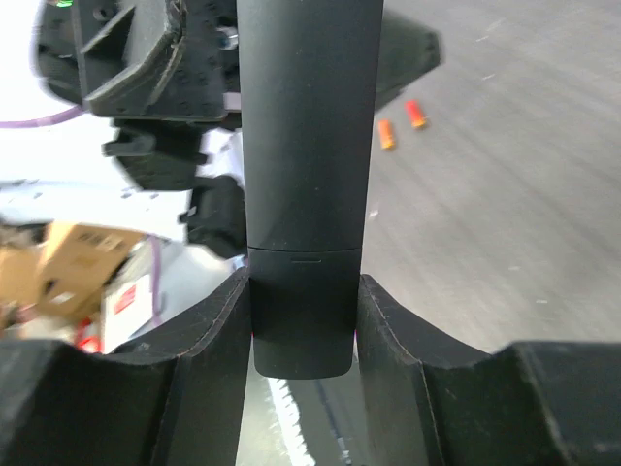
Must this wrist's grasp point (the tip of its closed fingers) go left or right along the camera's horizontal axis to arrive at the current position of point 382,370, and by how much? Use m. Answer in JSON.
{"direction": "right", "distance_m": 0.020}

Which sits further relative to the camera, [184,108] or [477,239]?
[477,239]

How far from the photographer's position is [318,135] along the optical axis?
0.341 feet

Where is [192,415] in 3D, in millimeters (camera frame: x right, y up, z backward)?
(-22, -34, -70)

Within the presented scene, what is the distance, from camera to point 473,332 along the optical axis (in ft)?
1.05

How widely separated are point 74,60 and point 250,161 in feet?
0.61

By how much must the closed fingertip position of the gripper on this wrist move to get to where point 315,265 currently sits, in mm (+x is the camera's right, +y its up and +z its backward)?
(4, 8, 30)

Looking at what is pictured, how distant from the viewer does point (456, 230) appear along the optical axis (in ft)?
1.19

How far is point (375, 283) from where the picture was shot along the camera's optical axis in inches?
5.04

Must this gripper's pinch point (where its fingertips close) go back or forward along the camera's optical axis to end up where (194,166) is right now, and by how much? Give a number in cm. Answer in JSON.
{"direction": "forward", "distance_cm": 15.7}

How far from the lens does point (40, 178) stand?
1.231 ft

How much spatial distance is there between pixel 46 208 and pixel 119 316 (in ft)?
1.62

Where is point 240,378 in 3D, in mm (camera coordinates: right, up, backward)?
(-22, -45, -116)

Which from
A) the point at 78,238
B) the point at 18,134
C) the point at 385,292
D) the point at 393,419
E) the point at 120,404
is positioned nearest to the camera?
the point at 120,404

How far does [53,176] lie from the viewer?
372mm

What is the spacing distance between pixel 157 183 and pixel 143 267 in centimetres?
55.7

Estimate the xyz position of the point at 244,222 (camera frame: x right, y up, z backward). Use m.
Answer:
(-0.080, 0.012, -0.447)

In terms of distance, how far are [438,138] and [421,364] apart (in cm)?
38.5

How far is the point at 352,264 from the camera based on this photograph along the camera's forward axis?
0.409 feet

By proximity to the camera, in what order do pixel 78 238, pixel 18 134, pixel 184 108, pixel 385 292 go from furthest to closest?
pixel 78 238 → pixel 18 134 → pixel 184 108 → pixel 385 292

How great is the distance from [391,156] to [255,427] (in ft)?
1.19

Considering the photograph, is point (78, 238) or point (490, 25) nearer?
point (490, 25)

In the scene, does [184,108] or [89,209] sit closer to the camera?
[184,108]

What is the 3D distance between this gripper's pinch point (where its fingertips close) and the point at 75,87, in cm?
21.2

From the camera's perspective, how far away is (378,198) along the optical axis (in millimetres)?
439

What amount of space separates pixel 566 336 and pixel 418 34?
0.25 m

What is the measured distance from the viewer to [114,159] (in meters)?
0.30
